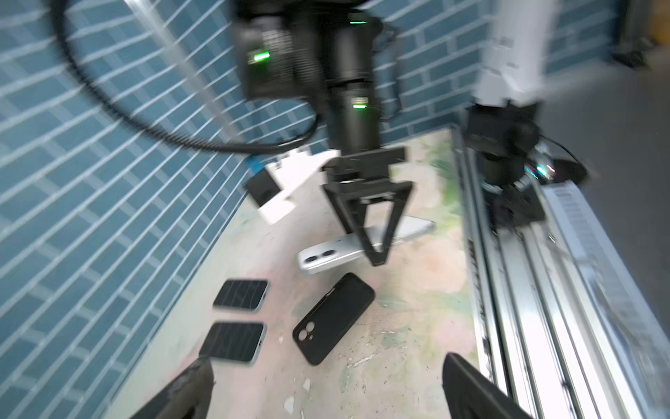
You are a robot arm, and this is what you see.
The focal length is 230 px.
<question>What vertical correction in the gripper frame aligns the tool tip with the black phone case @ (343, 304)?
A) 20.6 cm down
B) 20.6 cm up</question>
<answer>A) 20.6 cm down</answer>
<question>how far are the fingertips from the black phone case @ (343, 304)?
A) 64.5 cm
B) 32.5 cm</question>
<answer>B) 32.5 cm</answer>
